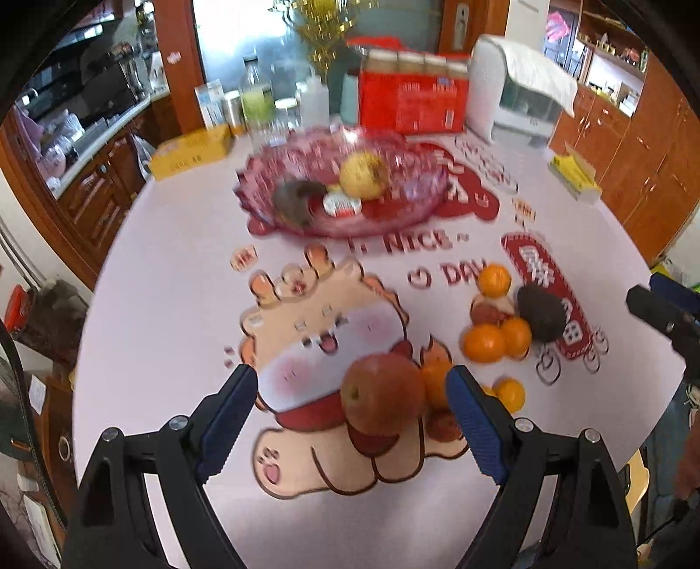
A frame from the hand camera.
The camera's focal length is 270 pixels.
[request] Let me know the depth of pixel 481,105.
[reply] 46.8 centimetres
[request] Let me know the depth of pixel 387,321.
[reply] 27.5 centimetres
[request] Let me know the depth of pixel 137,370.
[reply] 23.3 centimetres
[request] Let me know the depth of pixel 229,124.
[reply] 48.3 centimetres
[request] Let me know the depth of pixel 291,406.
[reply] 22.7 centimetres
